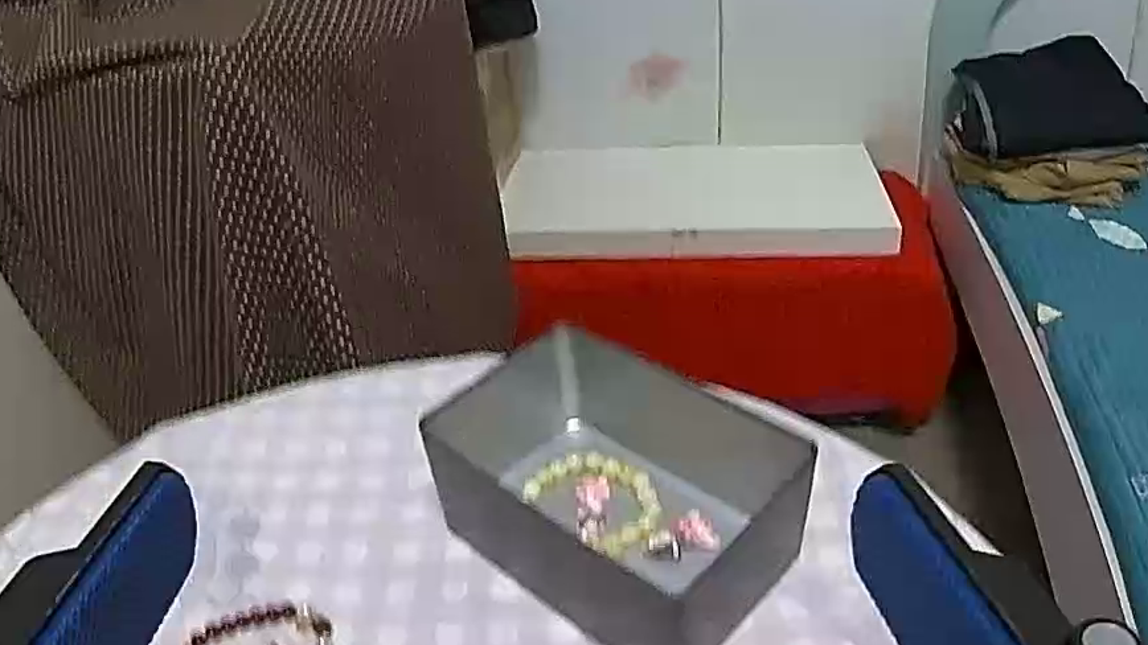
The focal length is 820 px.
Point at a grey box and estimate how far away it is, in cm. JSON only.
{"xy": [570, 393], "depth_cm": 41.1}
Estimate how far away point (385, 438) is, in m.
0.433
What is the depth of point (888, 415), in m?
1.309
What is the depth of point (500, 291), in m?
1.194
